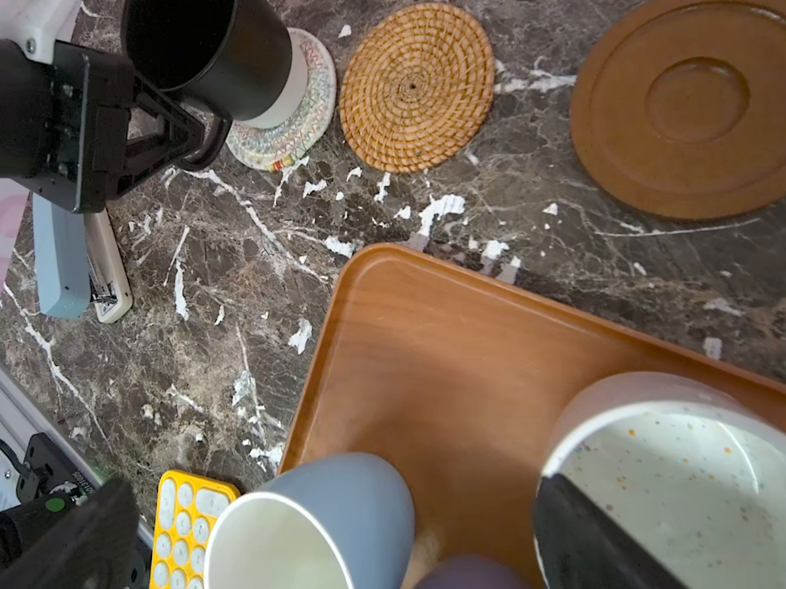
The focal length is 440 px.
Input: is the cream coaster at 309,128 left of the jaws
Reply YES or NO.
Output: YES
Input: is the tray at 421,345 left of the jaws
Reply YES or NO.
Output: NO
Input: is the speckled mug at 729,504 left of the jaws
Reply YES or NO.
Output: NO
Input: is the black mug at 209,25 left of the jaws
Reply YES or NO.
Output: YES
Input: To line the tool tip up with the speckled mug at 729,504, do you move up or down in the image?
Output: Move the hand down.
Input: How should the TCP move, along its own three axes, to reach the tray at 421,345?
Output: Go 5.5 cm to the right, 8.6 cm down and 16.1 cm forward.
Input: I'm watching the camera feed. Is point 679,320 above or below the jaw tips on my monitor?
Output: In the picture, point 679,320 is above the jaw tips.
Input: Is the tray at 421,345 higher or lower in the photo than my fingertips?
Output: The tray at 421,345 is higher in the photo.
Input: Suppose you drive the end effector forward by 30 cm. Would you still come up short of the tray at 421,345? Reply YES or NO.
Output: NO
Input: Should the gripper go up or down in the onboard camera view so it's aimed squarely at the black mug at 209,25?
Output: I'd say up.
